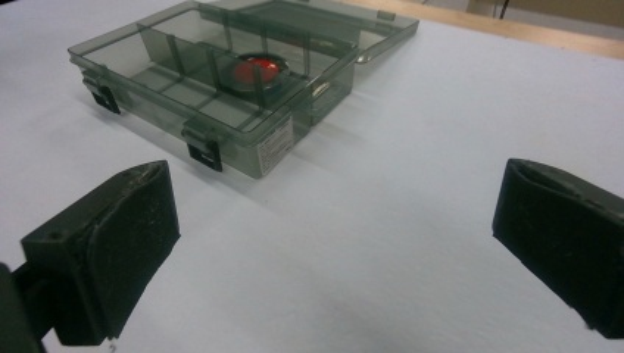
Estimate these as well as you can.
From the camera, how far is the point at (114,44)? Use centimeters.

It's roughly 27.7 cm from the lens.

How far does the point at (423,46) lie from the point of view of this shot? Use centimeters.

32.9 cm, roughly.

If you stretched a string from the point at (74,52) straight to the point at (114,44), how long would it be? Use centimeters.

The distance is about 3.2 cm.

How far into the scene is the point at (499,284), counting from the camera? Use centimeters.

Close to 15.4 cm.

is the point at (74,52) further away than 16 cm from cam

Yes.

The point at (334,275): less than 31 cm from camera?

Yes.

